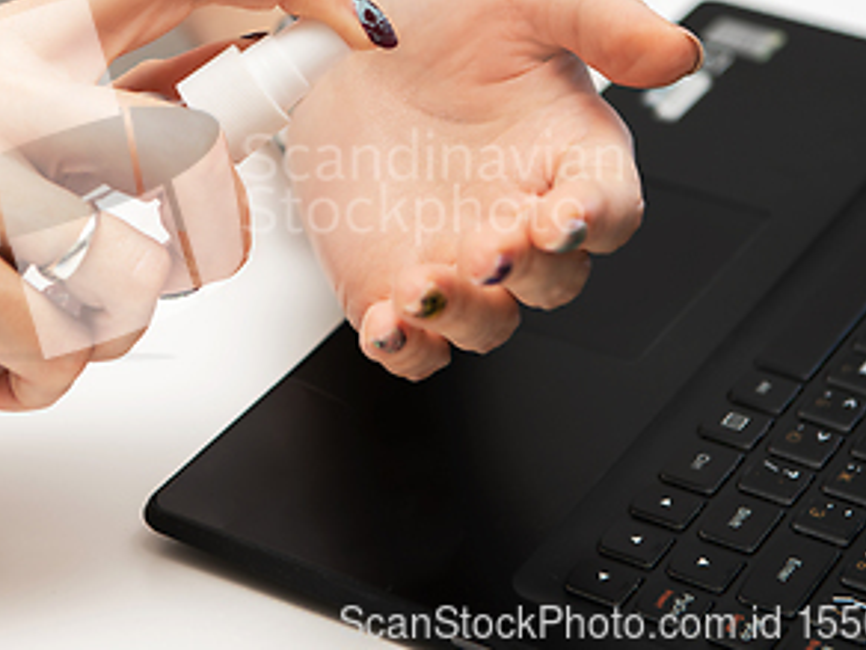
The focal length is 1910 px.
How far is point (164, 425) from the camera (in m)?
0.466
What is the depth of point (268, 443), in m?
0.440
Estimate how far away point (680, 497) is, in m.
0.410
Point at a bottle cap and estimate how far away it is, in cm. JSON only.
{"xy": [262, 84], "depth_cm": 40.3}
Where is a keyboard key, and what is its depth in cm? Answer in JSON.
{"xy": [787, 574], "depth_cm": 39.0}
